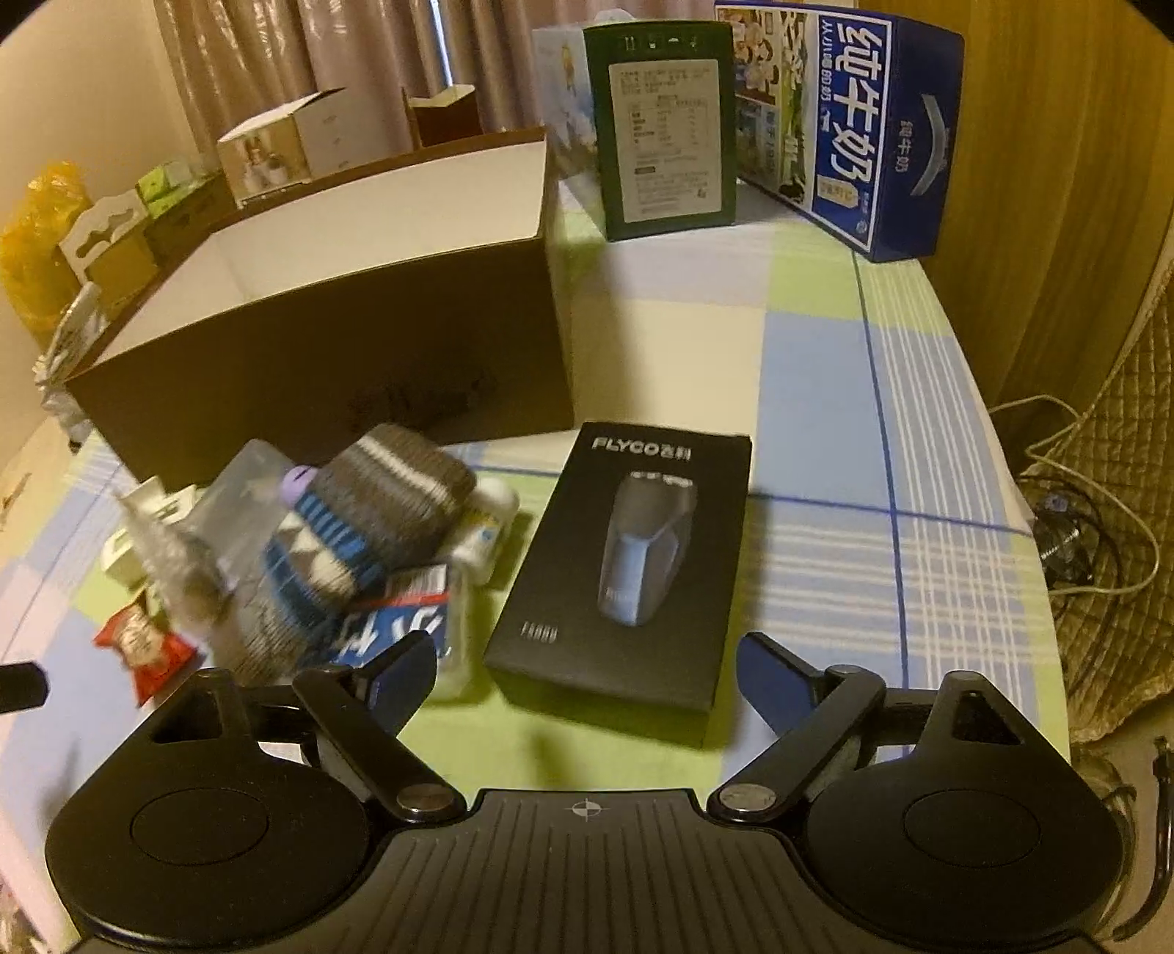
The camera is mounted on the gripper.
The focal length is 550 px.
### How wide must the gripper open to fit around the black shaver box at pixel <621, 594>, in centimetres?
7.8 centimetres

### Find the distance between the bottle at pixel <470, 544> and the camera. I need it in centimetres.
23.7 centimetres

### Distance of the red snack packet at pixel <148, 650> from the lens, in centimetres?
21.5 centimetres

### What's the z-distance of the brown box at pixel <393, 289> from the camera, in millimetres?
228 millimetres

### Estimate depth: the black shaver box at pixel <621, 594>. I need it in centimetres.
19.1 centimetres

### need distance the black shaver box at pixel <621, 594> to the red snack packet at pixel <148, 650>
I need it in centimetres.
25.0 centimetres

